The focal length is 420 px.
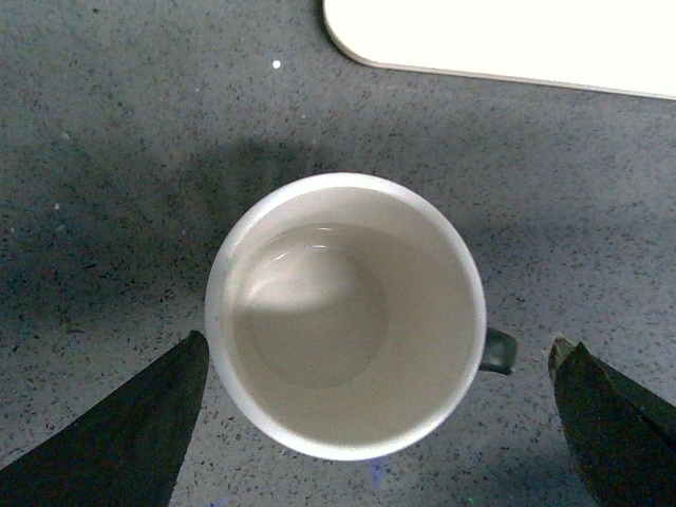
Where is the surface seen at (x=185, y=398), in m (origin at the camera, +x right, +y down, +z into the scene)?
(-0.032, 0.029, 0.089)

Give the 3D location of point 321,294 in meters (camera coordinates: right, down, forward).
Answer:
(-0.008, 0.017, 0.210)

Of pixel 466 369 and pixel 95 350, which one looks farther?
pixel 95 350

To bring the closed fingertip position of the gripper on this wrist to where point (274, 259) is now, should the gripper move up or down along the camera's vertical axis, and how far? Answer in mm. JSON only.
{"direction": "up", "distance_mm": 22}

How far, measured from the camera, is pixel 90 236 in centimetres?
19.9

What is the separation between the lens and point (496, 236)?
0.780ft

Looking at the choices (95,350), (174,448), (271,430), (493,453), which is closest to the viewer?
(174,448)

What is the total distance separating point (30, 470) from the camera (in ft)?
0.198

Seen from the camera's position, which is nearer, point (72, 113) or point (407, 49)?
point (72, 113)

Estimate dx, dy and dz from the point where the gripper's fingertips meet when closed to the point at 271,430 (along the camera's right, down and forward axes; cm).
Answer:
(-2.8, 2.8, 2.0)

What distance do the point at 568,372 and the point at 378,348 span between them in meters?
0.122

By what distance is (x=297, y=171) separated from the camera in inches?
8.68

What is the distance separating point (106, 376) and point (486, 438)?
18.8 cm

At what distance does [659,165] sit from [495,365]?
206mm

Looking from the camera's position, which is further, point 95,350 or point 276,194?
point 95,350

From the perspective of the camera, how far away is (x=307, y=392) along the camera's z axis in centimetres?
19.4

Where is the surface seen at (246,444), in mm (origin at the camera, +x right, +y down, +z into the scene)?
(-42, 86, 196)

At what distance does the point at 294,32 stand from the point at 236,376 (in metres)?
0.199

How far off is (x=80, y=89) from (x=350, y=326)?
0.590 feet

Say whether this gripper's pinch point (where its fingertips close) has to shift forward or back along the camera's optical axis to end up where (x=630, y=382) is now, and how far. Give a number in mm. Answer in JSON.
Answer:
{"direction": "back", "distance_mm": 19}

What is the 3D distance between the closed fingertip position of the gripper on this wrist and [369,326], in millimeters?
110

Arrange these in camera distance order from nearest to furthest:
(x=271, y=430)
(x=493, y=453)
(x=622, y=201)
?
(x=271, y=430), (x=493, y=453), (x=622, y=201)

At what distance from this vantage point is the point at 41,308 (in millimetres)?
190

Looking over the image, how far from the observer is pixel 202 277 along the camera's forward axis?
0.666ft

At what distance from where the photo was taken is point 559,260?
0.796 ft

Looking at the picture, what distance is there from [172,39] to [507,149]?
0.648 feet

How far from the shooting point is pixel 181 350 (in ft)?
0.301
